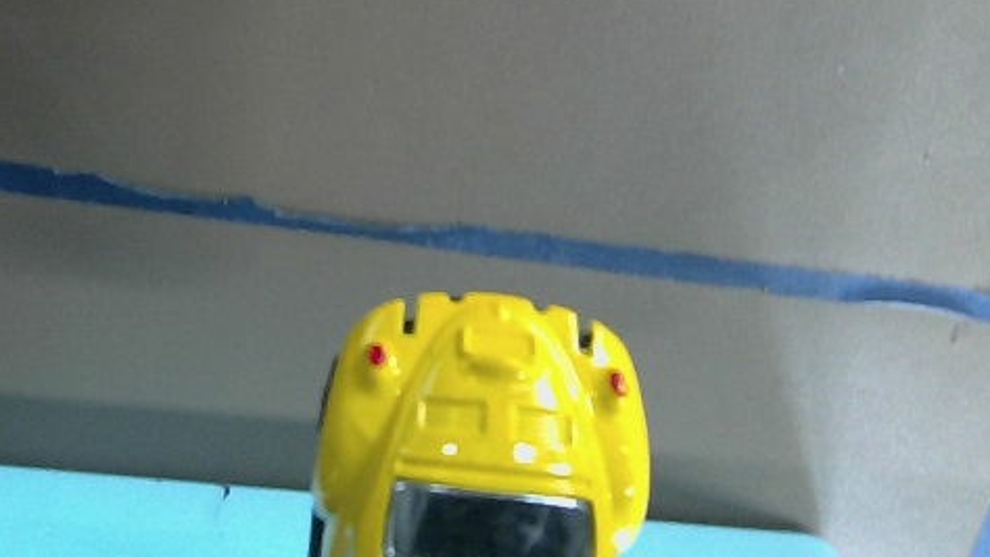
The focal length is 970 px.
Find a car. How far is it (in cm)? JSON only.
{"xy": [481, 478], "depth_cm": 12.4}
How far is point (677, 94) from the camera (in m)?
0.27
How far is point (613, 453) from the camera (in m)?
0.13
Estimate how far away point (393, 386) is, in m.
0.13
